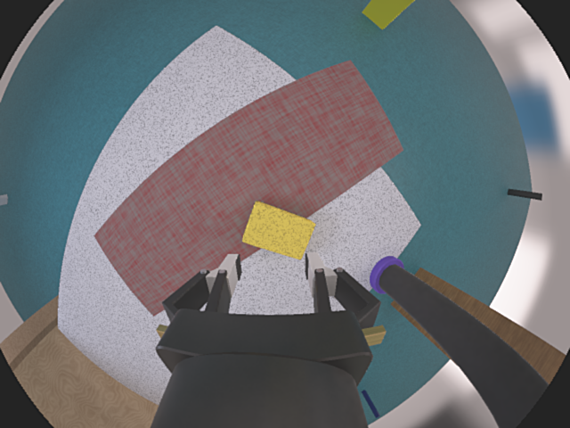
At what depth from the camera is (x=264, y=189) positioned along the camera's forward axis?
0.328 meters

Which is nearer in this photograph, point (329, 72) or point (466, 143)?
point (329, 72)

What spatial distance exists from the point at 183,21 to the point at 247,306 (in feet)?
5.379

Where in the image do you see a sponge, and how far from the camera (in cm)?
(278, 230), 31.0 cm

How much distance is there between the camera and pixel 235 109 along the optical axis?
29.8cm

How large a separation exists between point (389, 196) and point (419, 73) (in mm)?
1551

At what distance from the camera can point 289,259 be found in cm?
35.7

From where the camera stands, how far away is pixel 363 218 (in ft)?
1.207

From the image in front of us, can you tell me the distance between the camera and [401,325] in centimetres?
140.0

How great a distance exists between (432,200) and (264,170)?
1474 mm

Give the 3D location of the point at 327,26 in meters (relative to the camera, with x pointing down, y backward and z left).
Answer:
(-1.286, -0.880, -0.290)

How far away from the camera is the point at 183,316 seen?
6.7 cm

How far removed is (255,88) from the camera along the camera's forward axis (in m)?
0.296

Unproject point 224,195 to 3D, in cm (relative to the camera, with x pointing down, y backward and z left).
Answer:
(-3.1, -31.9, 10.1)

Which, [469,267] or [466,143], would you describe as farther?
[469,267]

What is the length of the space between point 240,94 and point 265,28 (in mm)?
1097

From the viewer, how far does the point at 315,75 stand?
12.01 inches

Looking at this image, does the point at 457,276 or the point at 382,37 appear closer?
the point at 382,37
